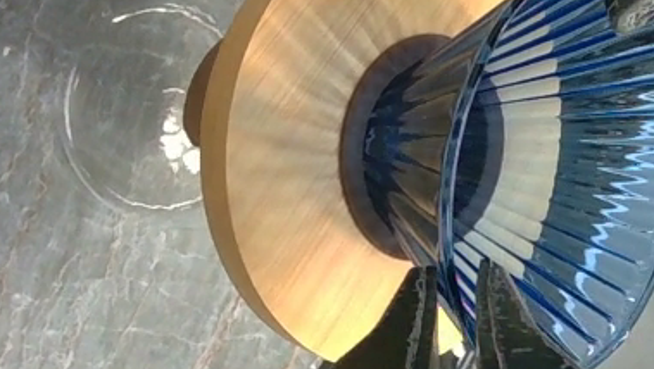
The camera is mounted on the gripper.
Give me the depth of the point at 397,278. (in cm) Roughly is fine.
20cm
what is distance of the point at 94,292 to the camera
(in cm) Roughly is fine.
30cm
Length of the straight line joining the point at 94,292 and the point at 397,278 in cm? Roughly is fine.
15cm
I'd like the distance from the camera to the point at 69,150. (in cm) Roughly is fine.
29cm
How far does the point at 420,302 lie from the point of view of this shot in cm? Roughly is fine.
12cm
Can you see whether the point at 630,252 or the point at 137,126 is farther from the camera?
the point at 137,126
